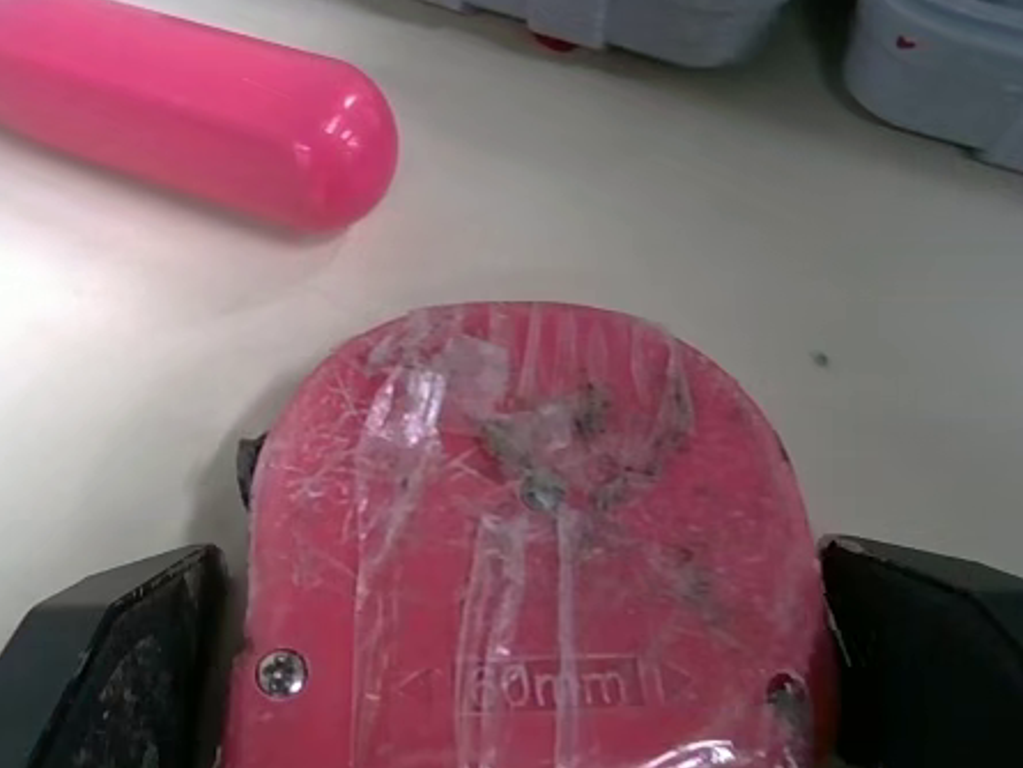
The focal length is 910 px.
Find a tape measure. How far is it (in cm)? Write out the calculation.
Location: (532, 576)
Endpoints: (245, 598), (812, 538)
Size in the image = √((812 − 245)² + (598 − 538)²) = 570 px
Actual size ≈ 5.5 cm
Distance from the camera = focal length × actual size / size in the image = 910 × 5.5 / 570 = 8.8 cm
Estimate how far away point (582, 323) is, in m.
0.102
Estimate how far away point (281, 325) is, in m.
0.123
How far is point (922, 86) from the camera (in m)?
0.132
